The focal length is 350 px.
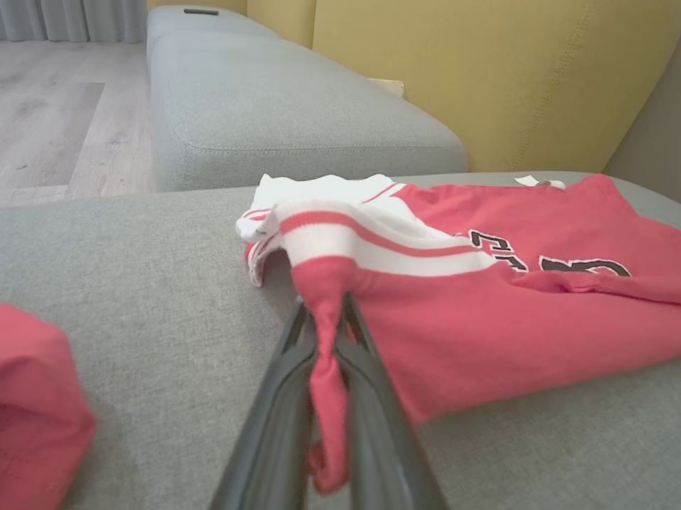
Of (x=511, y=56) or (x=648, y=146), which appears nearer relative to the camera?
(x=511, y=56)

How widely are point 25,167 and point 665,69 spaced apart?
163.0 cm

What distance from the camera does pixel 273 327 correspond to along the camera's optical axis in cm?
18.1

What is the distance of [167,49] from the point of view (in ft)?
3.203

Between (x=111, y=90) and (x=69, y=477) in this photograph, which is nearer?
(x=69, y=477)

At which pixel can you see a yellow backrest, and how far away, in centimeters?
[494,70], 67.1 centimeters

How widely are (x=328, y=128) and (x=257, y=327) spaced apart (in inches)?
18.31

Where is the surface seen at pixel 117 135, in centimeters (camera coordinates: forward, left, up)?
(126.7, 83.9, 45.1)

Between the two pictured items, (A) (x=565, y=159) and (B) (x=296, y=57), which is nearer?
(A) (x=565, y=159)

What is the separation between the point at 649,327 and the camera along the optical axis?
7.89 inches

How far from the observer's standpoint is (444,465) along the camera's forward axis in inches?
5.47

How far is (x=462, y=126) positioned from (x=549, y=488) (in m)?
0.734

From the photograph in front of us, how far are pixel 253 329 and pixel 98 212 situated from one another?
183 millimetres

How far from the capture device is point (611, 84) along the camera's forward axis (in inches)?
24.57

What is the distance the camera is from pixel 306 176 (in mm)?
548

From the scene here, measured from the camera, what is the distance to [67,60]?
2.119 m

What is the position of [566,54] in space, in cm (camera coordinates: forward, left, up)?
(57.4, -36.5, 32.4)

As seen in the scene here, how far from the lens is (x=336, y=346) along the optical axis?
0.080 metres
